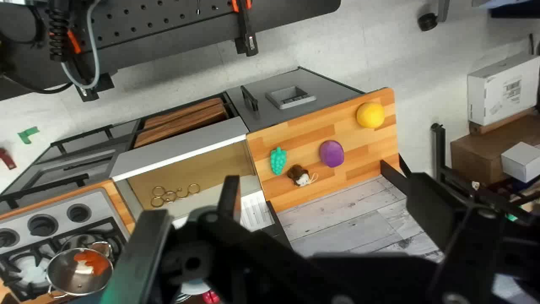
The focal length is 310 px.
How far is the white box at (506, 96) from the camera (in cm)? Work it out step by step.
Real size ~ 29.7 cm
Edge pixels: (494, 63), (514, 115)
Size in the image = sqrt((514 - 494)**2 + (115 - 63)**2) = 56 px
Distance from the camera = focal length * real size / size in the image = 310 * 29.7 / 56 = 164.4 cm
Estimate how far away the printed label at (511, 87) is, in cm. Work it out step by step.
Real size ~ 11.7 cm
Edge pixels: (511, 102), (512, 79)
Size in the image = sqrt((512 - 511)**2 + (102 - 79)**2) = 23 px
Distance from the camera = focal length * real size / size in the image = 310 * 11.7 / 23 = 157.7 cm
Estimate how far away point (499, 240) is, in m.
0.097
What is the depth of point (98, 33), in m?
0.479
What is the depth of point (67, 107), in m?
1.144
